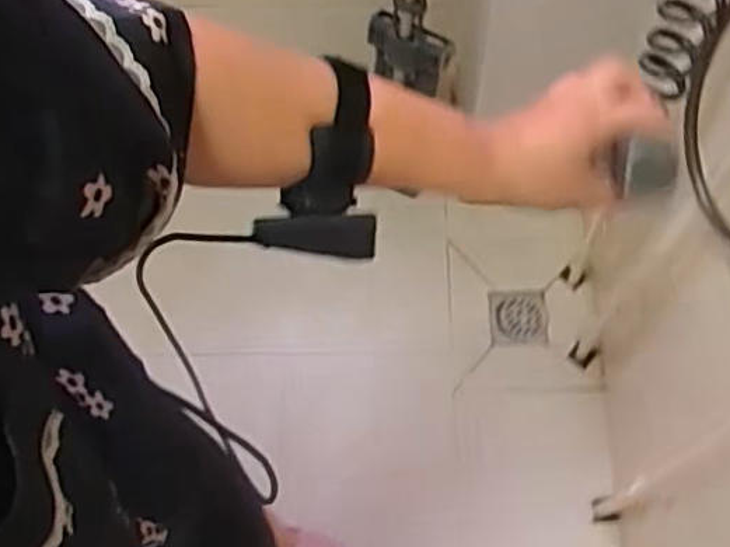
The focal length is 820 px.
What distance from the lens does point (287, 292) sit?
4.812 feet

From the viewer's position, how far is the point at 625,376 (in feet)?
4.64

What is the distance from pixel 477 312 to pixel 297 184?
1.07 metres

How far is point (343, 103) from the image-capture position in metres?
0.44

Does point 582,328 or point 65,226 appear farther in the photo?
point 582,328

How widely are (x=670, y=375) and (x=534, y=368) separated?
0.23 metres

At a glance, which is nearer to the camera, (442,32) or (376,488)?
(442,32)

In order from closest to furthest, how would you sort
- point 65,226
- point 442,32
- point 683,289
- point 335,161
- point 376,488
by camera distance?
point 65,226 → point 335,161 → point 683,289 → point 442,32 → point 376,488

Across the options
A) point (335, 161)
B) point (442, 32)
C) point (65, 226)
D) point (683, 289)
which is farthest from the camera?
point (442, 32)

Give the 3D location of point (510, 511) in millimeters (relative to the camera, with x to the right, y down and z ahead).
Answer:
(243, 396, 1367)

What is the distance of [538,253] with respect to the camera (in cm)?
152.3

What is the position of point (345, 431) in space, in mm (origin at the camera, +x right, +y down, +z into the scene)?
(-34, 279, 1457)

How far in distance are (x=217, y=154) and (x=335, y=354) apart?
105.5 cm

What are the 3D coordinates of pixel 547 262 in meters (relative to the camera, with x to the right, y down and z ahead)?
(0.338, -0.019, 1.516)

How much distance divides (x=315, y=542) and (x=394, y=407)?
0.892ft

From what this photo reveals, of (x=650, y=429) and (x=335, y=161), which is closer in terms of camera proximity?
(x=335, y=161)

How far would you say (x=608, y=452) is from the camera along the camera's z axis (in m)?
1.37

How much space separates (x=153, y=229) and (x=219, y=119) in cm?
8.2

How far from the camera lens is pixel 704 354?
1.33 m

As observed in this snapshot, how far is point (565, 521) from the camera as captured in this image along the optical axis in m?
1.34

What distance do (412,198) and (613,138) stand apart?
108.9cm

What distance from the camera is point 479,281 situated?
151.7cm

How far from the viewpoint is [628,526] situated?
1306mm
